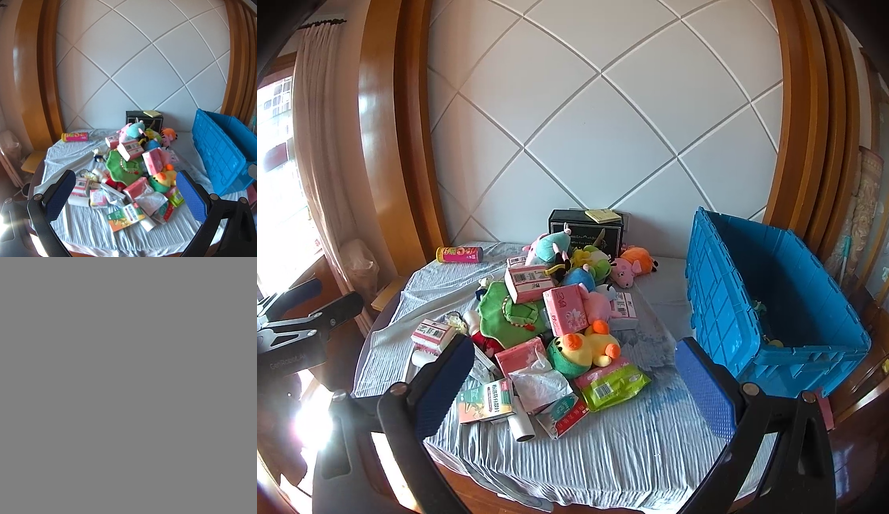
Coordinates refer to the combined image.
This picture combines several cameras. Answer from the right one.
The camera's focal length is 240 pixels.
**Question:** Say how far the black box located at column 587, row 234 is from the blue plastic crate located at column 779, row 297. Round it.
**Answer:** 78 cm

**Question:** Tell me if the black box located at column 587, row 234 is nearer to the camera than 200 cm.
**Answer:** yes

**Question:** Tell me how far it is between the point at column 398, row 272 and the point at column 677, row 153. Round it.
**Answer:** 157 cm

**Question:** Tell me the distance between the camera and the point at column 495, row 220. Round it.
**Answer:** 109 cm

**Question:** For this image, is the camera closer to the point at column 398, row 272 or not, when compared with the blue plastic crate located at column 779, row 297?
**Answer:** no

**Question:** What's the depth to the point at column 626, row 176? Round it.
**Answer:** 89 cm

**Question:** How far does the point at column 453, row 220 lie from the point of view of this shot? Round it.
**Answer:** 113 cm

